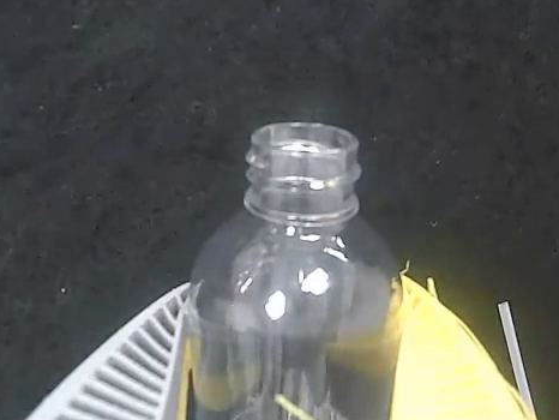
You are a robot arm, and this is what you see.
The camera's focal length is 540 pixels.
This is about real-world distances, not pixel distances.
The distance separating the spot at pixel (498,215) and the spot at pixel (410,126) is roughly 43 mm.
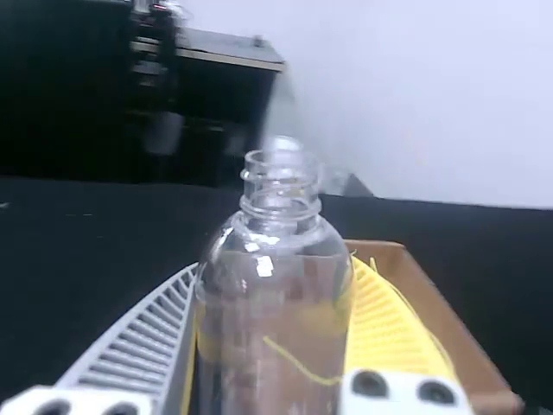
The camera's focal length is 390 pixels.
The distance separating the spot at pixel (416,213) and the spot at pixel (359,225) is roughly 110 mm.
